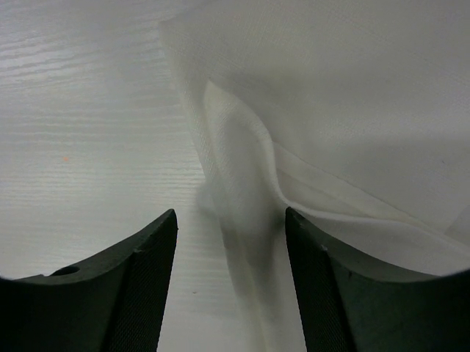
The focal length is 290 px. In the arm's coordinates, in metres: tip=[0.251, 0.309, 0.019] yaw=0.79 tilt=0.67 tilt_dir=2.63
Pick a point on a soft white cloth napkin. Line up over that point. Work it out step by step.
Soft white cloth napkin: at (327, 106)
Spot straight below the gripper: (232, 212)
Offset right in the image ≈ 0.046 m
Offset up in the image ≈ 0.055 m
Image right, in the arm's axes = (cos(yaw), sin(yaw)) = (cos(0.79), sin(0.79)) = (0.704, 0.710)
Image up, in the arm's axes = (-sin(yaw), cos(yaw)) = (-0.710, 0.704)
Move = offset right × image right + offset up × image up = 0.046 × (0.704, 0.710) + 0.055 × (-0.710, 0.704) = (-0.007, 0.071) m
Goal = tip + move = (0.251, 0.309) + (-0.007, 0.071) = (0.244, 0.380) m
Length of the move = √((-0.007)² + 0.071²) = 0.071 m
Lined up before the move (within 0.02 m)? 0.071 ≥ 0.02, so no
